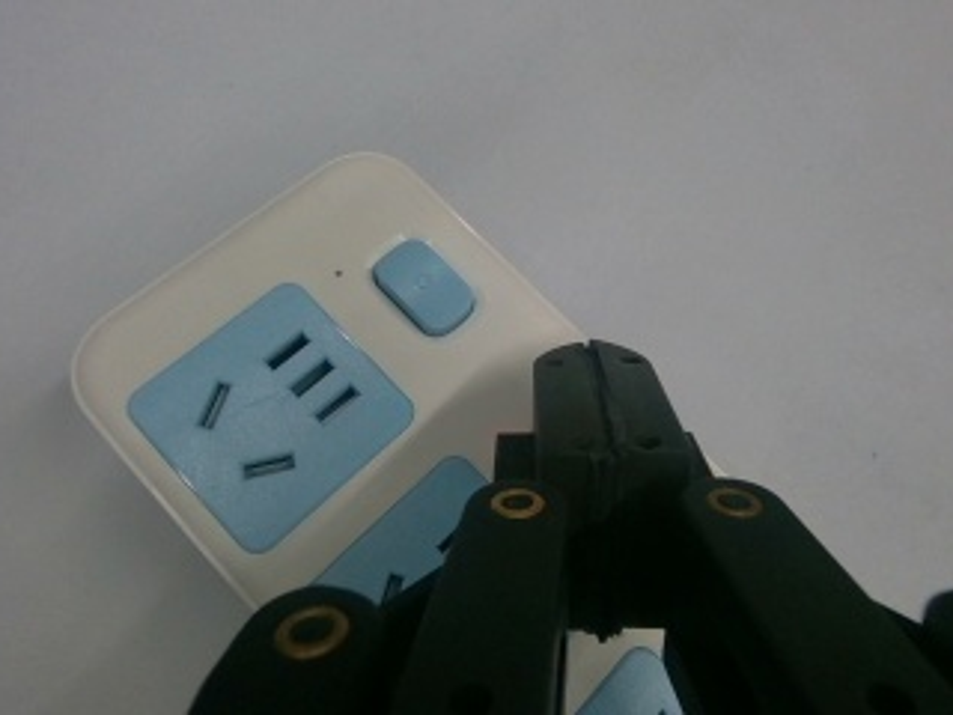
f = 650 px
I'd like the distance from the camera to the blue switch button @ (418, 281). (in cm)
The blue switch button @ (418, 281) sits about 11.5 cm away.
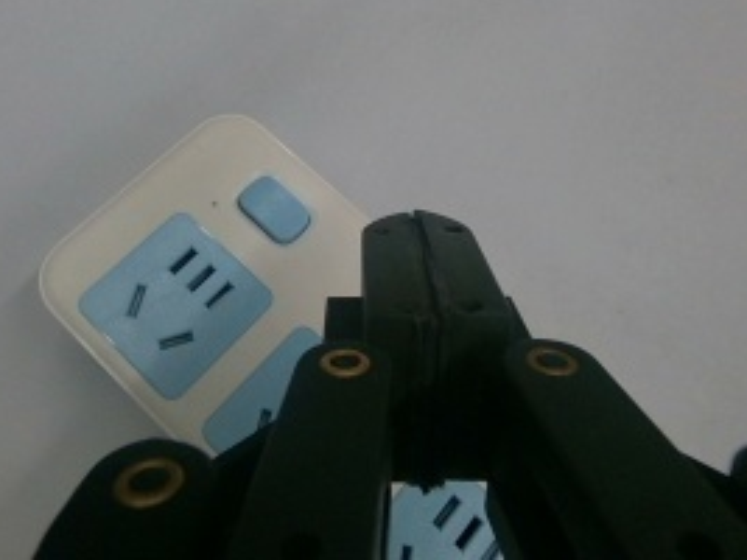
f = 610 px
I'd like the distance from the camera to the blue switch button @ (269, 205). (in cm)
The blue switch button @ (269, 205) sits about 15.4 cm away.
